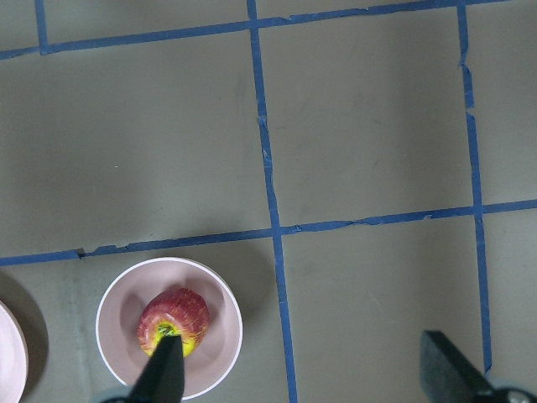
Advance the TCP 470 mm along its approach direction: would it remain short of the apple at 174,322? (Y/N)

N.

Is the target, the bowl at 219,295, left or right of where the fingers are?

Left.

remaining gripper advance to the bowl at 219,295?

Approximately 288 mm.

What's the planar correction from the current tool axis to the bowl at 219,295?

Left 73 mm / down 78 mm.

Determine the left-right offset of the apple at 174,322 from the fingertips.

Left 113 mm.

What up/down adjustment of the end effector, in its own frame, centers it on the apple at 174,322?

Down 91 mm.

